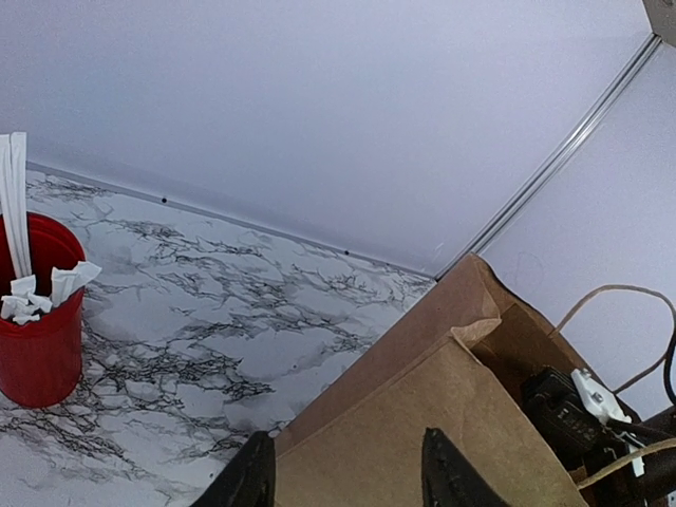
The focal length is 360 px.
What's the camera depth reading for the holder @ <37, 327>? About 6.9 in.
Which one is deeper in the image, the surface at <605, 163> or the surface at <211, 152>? It's the surface at <605, 163>.
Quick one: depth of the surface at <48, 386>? That's 8.8 in.
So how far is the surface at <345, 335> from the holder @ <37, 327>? Looks like 18.3 in.
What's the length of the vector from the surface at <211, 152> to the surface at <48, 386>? Close to 17.2 in.
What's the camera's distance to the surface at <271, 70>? 19.0 in from the camera.
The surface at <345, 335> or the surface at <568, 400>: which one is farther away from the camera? It's the surface at <345, 335>.
